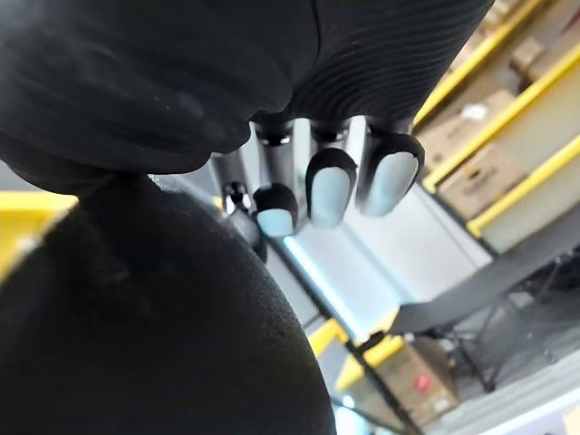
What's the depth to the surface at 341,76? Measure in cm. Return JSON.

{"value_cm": 7}

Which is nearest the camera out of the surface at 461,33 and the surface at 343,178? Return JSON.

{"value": "surface at 461,33"}

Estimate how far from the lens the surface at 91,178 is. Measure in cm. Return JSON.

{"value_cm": 7}

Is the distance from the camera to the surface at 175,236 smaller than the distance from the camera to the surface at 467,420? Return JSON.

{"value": true}

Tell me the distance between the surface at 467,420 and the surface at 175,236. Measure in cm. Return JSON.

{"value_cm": 167}

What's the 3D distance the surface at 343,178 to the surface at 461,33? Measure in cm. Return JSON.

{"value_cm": 5}

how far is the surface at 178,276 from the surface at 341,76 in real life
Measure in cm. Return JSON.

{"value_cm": 6}

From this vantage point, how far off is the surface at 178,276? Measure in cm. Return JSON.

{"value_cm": 6}

